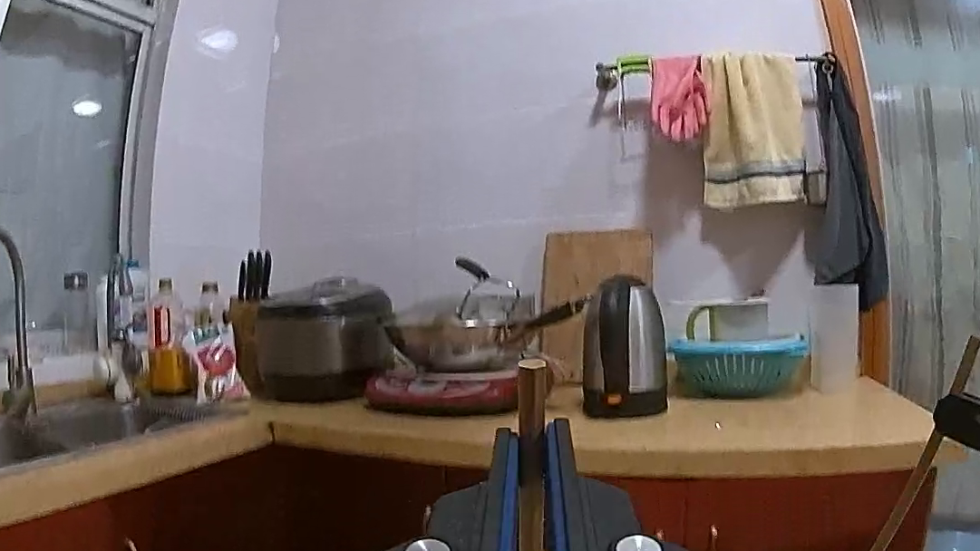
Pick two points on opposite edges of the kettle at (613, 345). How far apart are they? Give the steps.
Physical span ≈ 13.8 cm
Endpoints: (583, 347), (665, 344)
Apparent span = √((665 − 583)² + (347 − 344)²) = 82 px
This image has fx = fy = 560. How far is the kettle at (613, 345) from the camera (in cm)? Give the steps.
Distance from the camera = focal length × physical span / apparent span = 560 × 13.8 / 82 = 94.2 cm
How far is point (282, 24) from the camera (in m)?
1.610
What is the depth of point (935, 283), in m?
1.264
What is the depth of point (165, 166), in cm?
124.5
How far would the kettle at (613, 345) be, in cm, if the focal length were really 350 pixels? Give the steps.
Distance from the camera = focal length × physical span / apparent span = 350 × 13.8 / 82 = 58.9 cm
